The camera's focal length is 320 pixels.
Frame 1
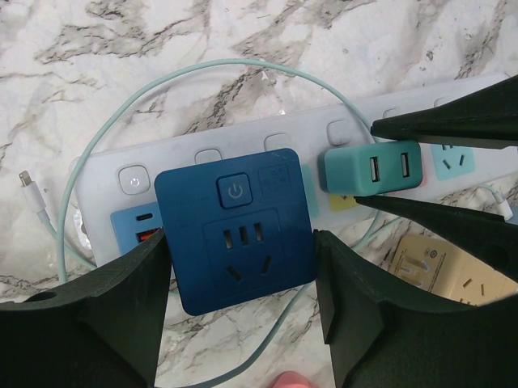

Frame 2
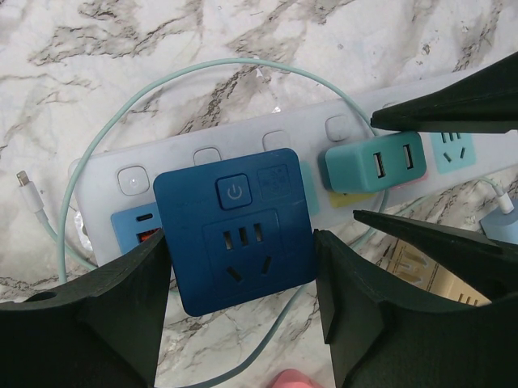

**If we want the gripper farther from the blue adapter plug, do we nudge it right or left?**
left

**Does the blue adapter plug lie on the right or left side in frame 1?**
right

